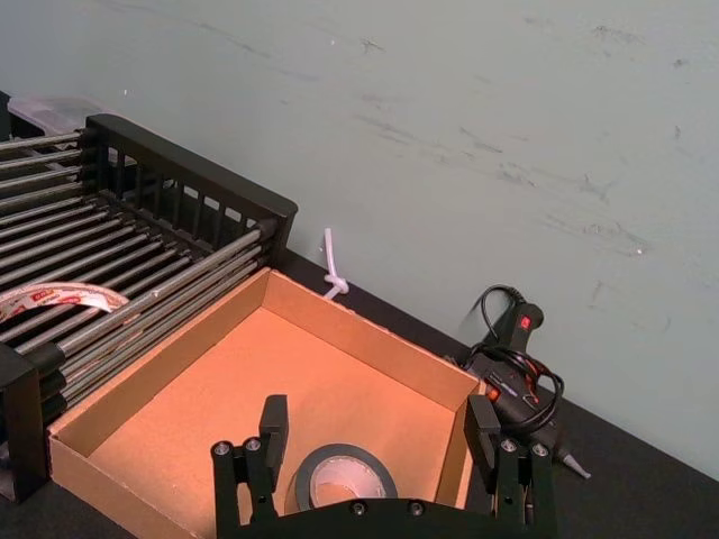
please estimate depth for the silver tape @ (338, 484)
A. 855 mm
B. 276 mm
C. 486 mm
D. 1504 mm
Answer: B
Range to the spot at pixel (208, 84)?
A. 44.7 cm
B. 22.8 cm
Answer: A
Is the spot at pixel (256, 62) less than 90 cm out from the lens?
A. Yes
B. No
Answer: A
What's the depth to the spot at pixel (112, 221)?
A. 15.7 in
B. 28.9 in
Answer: A
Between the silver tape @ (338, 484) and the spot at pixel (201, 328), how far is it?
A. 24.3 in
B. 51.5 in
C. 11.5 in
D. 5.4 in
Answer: D
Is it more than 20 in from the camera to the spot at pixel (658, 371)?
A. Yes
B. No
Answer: B
